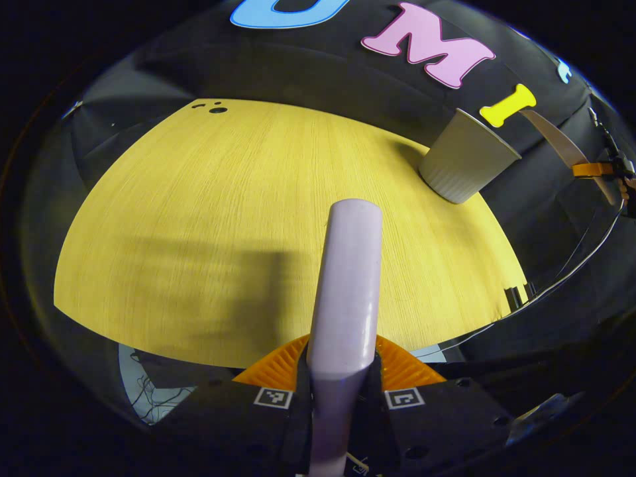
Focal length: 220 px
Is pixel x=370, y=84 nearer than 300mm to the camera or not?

no

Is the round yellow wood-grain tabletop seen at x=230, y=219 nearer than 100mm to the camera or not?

no

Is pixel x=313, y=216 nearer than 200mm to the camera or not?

no

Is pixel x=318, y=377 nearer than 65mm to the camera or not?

no

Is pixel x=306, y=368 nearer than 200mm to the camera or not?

yes

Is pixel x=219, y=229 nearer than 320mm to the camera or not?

yes

